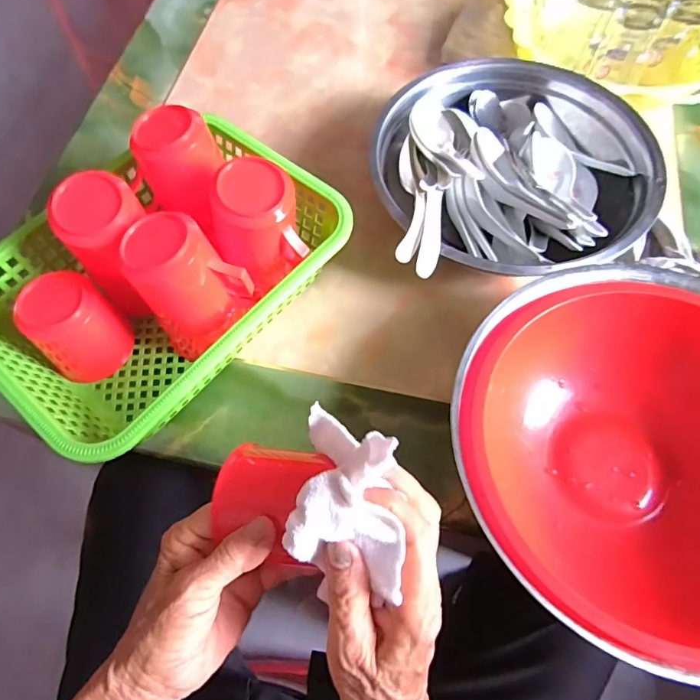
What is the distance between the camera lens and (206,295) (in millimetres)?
370

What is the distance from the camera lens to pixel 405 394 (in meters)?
0.419

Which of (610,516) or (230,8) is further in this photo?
(230,8)

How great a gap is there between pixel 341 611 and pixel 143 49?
71.3 centimetres

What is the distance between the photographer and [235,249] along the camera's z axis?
380mm

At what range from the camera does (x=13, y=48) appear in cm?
136.2

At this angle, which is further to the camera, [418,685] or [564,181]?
[564,181]

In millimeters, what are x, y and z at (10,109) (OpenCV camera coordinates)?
(-937, -660, 1264)

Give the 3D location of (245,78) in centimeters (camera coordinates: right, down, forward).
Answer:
(-13.4, -34.3, 60.2)

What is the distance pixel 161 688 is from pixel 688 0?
0.738 meters

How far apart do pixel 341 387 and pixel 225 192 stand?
0.619 ft

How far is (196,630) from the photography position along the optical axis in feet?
0.791

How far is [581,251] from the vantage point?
1.370 feet

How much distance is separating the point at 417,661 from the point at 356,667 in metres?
0.030

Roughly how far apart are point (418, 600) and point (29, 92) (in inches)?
66.23

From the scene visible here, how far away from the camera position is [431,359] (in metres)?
0.426

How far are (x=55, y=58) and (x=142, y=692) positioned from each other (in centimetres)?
173.8

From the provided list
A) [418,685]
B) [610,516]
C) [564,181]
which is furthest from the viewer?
[564,181]

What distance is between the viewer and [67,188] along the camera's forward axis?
1.111 ft

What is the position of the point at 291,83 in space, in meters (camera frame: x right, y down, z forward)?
(-0.074, -0.334, 0.600)

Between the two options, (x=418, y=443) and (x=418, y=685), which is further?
(x=418, y=443)

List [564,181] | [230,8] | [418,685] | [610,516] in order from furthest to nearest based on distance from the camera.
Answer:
[230,8], [564,181], [610,516], [418,685]

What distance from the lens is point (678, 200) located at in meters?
0.519
